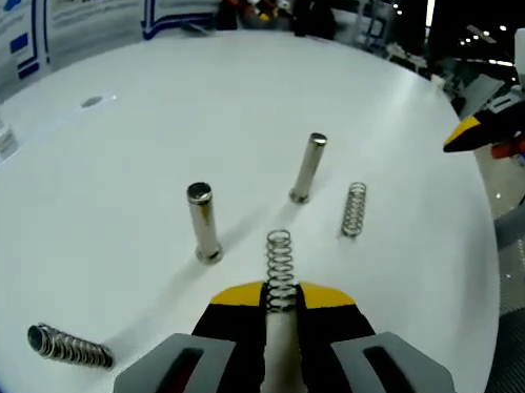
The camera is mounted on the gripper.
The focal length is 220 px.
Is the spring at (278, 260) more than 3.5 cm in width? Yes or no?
No.

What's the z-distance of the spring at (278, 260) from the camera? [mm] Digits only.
136

